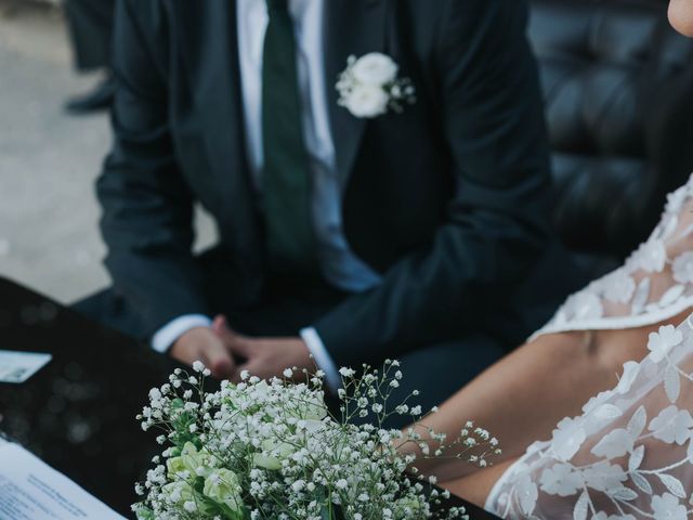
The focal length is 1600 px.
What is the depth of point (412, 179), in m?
2.00
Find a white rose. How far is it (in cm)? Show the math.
Pixel: (375, 69)
Edge pixels: (352, 69), (396, 69)
Apparent size = 396 − 352 = 44 px
True size ≈ 5.3 cm
Depth = focal length × true size ÷ apparent size = 1600 × 5.3 ÷ 44 = 192.7 cm
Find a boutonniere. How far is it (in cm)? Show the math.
Pixel: (373, 86)
Edge pixels: (337, 81), (415, 92)
Apparent size = √((415 − 337)² + (92 − 81)²) = 79 px
True size ≈ 9.5 cm
Depth = focal length × true size ÷ apparent size = 1600 × 9.5 ÷ 79 = 192.4 cm
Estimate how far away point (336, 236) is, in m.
2.05
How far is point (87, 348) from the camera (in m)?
1.69
